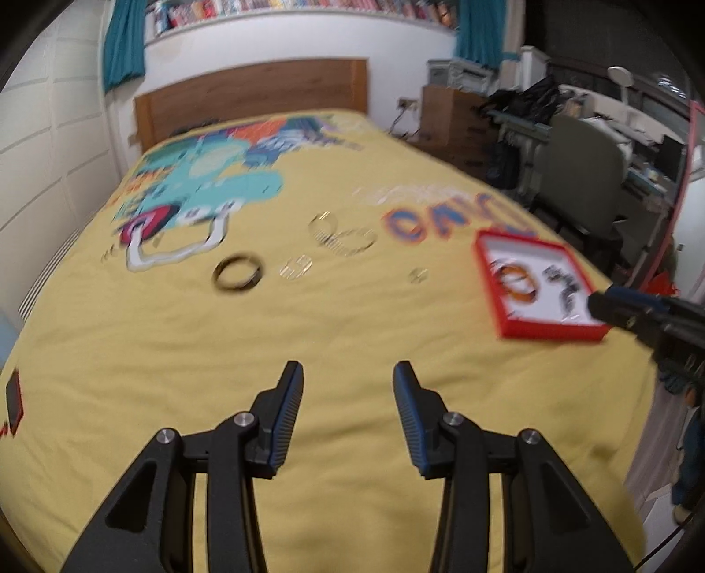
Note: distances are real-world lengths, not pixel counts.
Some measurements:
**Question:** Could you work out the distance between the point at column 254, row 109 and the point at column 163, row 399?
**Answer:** about 68.7 inches

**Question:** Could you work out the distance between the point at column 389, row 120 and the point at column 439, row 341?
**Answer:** about 77.2 inches

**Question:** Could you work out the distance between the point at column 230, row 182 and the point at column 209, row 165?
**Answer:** about 12.6 inches

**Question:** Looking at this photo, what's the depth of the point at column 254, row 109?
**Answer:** about 52.6 inches

